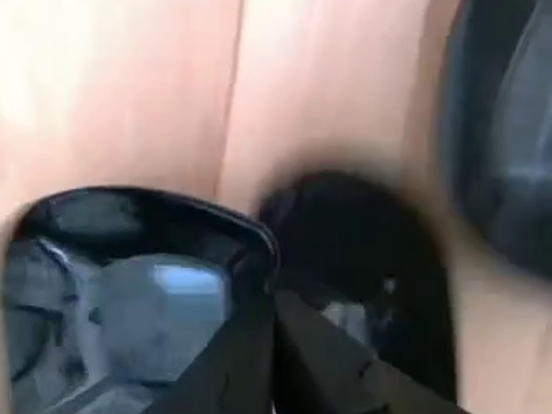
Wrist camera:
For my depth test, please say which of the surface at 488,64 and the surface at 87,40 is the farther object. The surface at 87,40.
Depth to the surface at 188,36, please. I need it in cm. 14.2 cm.
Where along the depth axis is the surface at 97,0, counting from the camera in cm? 14.2 cm.
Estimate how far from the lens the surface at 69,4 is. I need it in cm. 14.2 cm.
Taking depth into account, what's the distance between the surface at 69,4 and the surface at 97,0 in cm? 0.8 cm.
